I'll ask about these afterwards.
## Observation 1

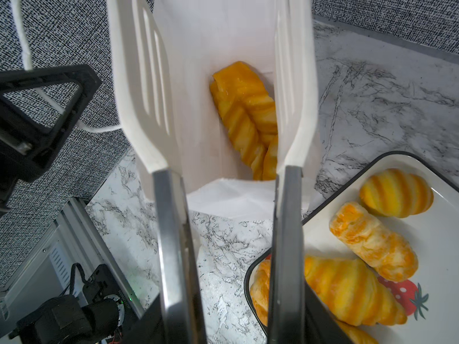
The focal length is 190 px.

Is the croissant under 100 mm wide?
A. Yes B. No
A. Yes
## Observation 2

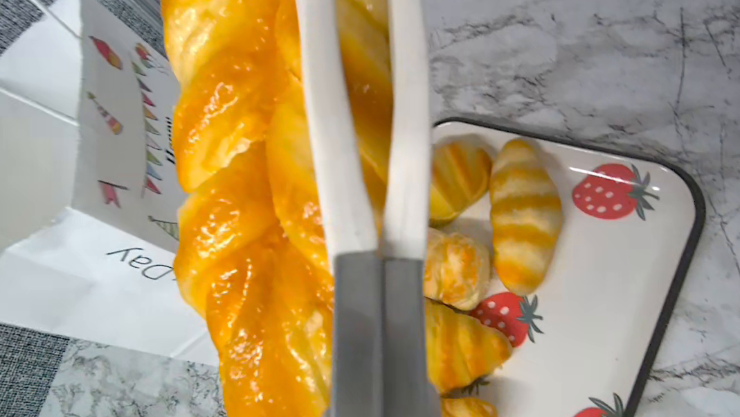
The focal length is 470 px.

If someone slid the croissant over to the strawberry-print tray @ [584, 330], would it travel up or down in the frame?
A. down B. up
A. down
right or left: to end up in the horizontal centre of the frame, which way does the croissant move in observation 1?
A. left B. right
A. left
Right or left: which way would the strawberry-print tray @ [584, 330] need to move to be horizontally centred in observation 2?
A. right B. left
B. left
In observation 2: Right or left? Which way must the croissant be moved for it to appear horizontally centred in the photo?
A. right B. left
B. left
